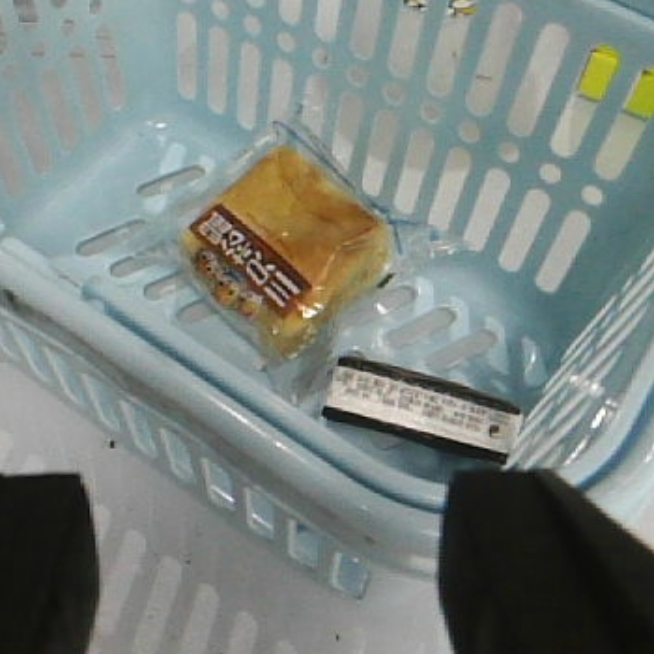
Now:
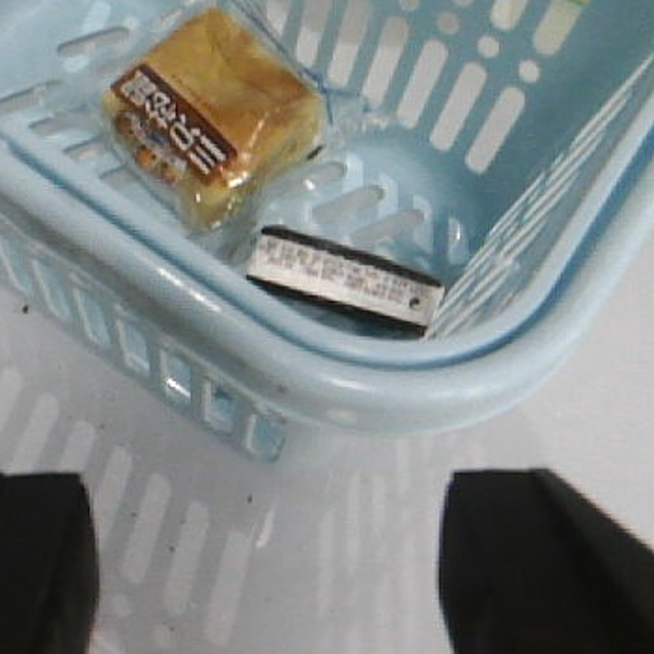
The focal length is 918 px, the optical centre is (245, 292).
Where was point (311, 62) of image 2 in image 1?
[377, 192]
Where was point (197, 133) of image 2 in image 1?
[271, 269]
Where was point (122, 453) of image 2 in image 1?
[208, 590]
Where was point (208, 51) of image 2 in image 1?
[279, 188]
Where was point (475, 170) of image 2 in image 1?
[546, 291]
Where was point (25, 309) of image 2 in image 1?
[112, 444]
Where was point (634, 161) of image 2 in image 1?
out of view
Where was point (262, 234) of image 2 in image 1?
[338, 365]
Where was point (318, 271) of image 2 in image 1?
[395, 401]
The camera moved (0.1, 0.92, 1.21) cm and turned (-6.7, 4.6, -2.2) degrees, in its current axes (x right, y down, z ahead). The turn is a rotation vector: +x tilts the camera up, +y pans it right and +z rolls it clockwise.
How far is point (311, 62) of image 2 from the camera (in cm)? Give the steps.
In image 1: (377, 192)
Lens distortion: small
Without the rotation = (377, 192) rotated by (6.7, -4.6, 2.2) degrees = (310, 87)
Disparity in y = 87 - 62 = 25 px
Pixels from centre = 87 - 292 = -205 px
Depth = (focal length · move down - pixels from centre · move ahead) / disparity = (918 · 0.92 - (-205) · 1.21) / 25 = (844.56 - (-248.05)) / 25 = 1092.61 / 25 = 43.7 cm
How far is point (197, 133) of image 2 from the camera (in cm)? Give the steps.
In image 1: (271, 269)
Lens distortion: small
Without the rotation = (271, 269) rotated by (6.7, -4.6, 2.2) degrees = (200, 160)
Disparity in y = 160 - 133 = 27 px
Pixels from centre = 160 - 292 = -132 px
Depth = (focal length · move down - pixels from centre · move ahead) / disparity = (918 · 0.92 - (-132) · 1.21) / 27 = (844.56 - (-159.72)) / 27 = 1004.28 / 27 = 37.2 cm
